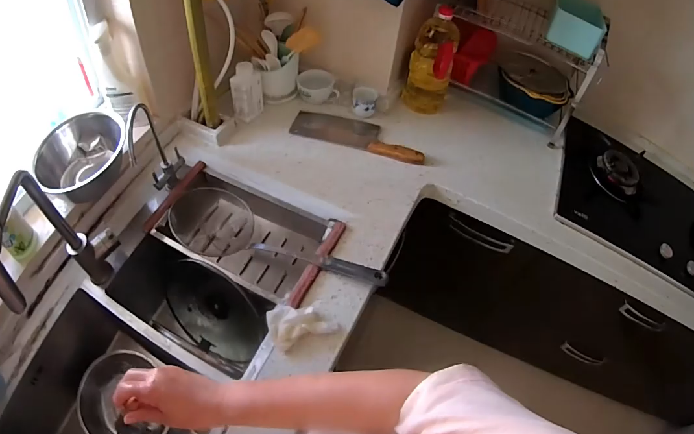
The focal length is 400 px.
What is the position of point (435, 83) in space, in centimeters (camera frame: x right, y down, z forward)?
(21.0, -32.5, 90.9)

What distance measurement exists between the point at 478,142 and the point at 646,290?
567 millimetres

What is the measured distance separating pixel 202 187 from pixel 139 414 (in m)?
0.59

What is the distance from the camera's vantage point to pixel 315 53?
1010mm

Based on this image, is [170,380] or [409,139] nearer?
[170,380]

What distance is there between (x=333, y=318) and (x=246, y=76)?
569 mm

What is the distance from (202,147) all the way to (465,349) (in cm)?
111.0

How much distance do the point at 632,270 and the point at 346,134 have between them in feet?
2.57

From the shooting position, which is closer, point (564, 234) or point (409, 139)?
point (564, 234)

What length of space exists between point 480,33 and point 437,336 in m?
1.02

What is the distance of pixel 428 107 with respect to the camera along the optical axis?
101.0 cm

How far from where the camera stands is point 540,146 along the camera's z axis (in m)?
0.96

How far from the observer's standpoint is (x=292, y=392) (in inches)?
13.62

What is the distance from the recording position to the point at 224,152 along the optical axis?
85.9cm

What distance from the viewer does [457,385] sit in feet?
1.01

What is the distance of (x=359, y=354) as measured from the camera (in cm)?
136.0

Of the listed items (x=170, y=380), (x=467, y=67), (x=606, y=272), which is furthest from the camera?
(x=467, y=67)

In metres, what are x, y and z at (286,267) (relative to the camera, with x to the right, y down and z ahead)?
(-0.121, 0.101, 0.789)

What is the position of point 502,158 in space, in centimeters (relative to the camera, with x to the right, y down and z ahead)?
(38.0, -14.8, 92.3)

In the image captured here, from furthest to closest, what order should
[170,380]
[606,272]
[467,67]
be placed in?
[467,67] → [606,272] → [170,380]

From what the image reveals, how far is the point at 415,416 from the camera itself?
0.31m

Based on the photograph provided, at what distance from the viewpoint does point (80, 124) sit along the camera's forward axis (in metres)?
0.67
